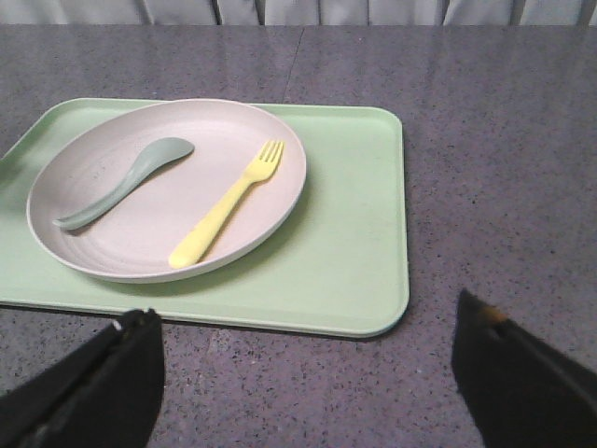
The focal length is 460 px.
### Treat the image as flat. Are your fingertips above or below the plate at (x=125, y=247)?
below

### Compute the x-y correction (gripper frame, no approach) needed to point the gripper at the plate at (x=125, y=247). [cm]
left 13.9, down 8.2

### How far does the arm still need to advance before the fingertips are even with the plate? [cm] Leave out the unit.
23.2

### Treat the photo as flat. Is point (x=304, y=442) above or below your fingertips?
below

